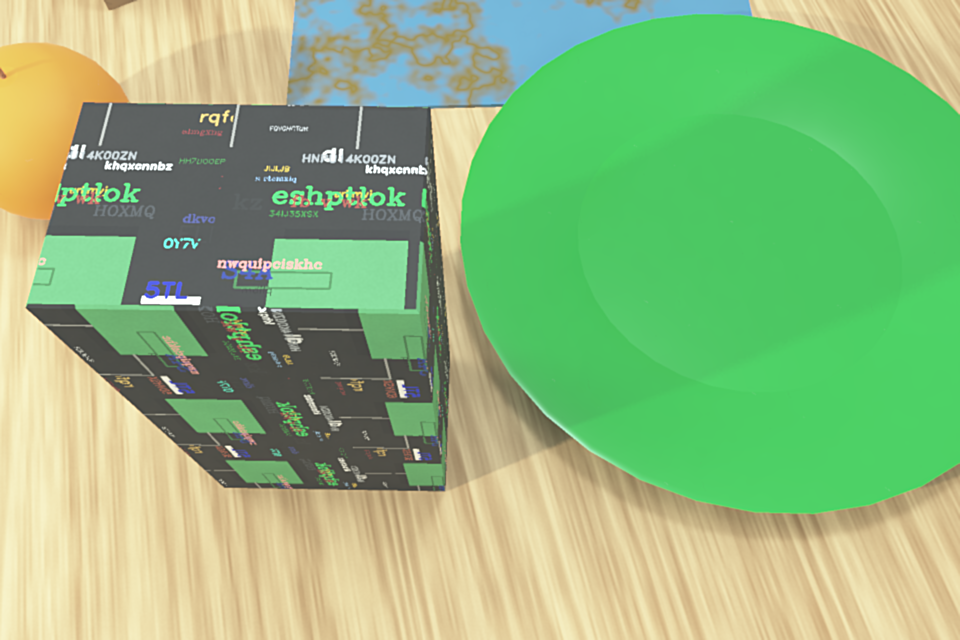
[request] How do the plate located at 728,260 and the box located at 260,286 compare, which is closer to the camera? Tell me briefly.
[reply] The box is the nearer one.
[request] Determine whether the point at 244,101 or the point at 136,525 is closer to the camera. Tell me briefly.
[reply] The point at 136,525 is nearer.
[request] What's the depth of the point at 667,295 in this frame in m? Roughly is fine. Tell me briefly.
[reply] 0.39 m, roughly.
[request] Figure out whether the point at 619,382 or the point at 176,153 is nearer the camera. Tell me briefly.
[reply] Going with the point at 176,153.
